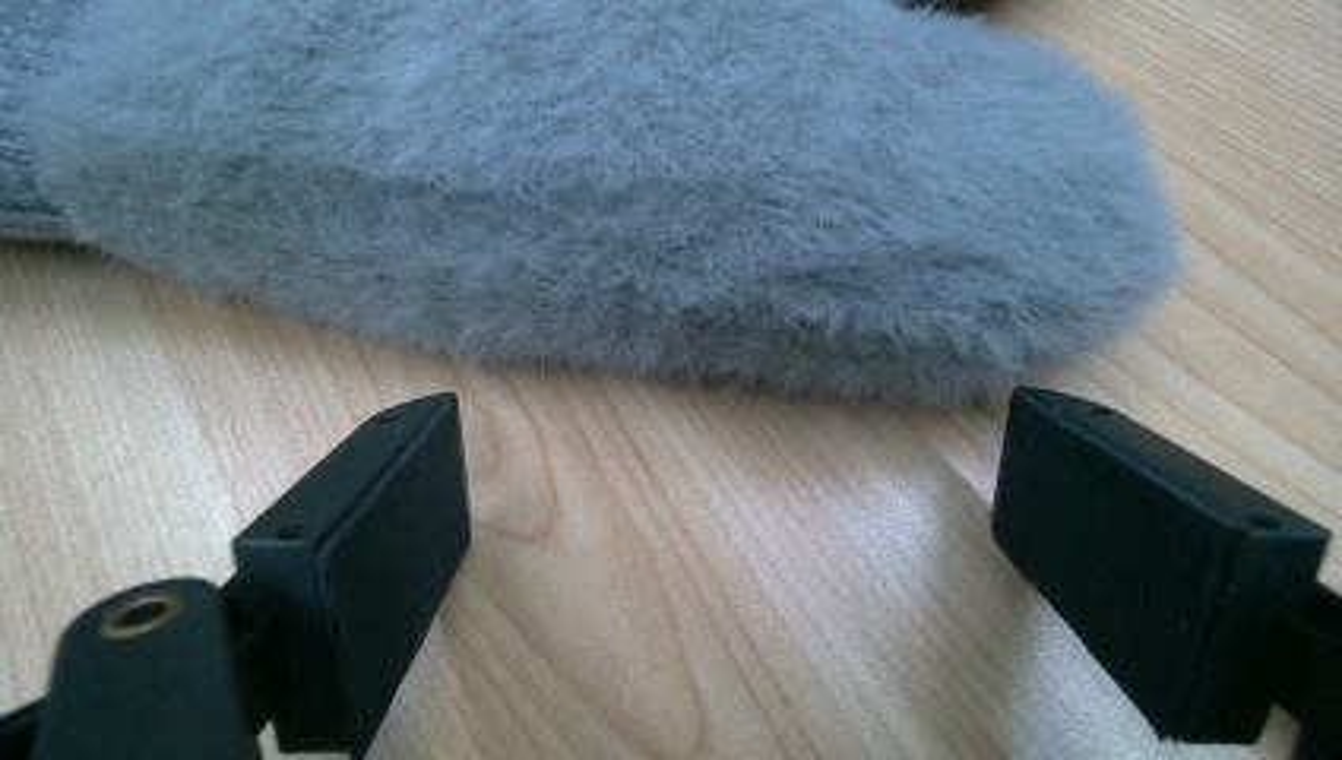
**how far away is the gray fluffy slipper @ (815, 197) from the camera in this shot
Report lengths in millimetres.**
94

